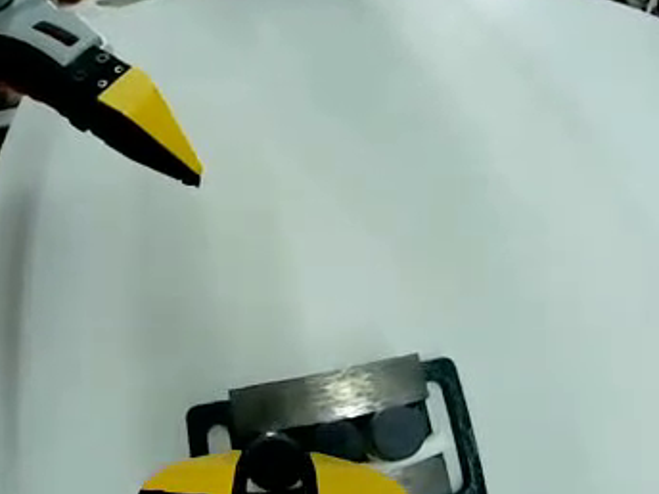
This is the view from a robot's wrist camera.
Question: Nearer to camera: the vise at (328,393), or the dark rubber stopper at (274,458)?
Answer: the dark rubber stopper

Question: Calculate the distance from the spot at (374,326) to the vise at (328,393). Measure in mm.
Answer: 68 millimetres

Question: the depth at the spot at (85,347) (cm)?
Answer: 19.9 centimetres

